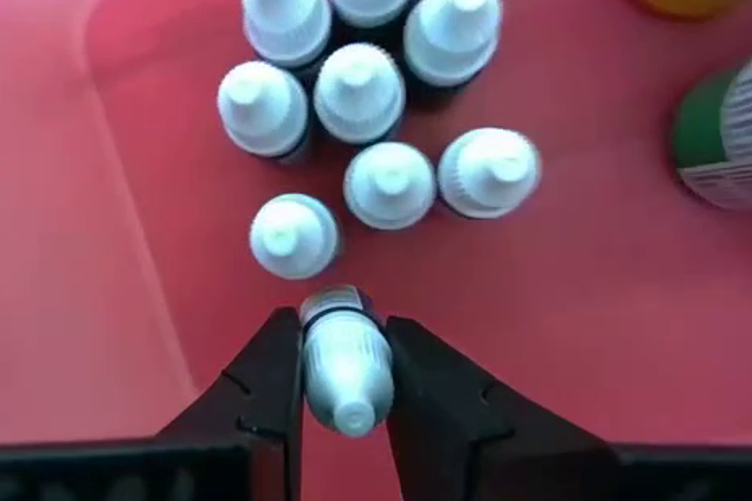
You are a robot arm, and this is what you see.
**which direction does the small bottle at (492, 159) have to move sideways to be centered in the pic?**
Left.

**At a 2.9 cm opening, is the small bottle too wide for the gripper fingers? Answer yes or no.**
No.

